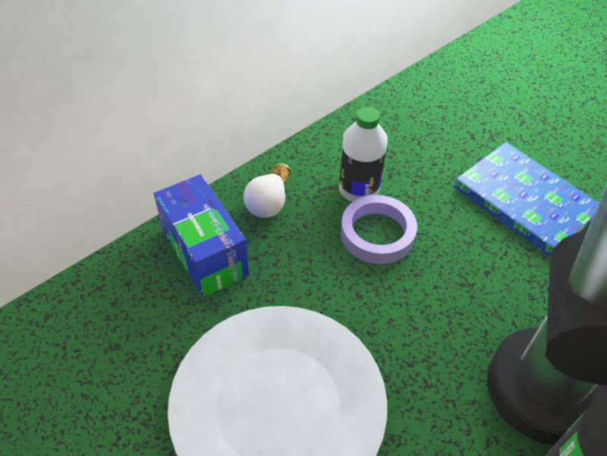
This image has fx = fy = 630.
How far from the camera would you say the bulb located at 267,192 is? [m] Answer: 0.854
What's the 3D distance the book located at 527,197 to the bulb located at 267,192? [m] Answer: 0.375
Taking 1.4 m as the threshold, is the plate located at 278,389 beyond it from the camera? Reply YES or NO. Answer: NO
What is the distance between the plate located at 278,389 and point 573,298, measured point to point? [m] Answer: 0.342
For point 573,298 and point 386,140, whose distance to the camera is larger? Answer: point 386,140
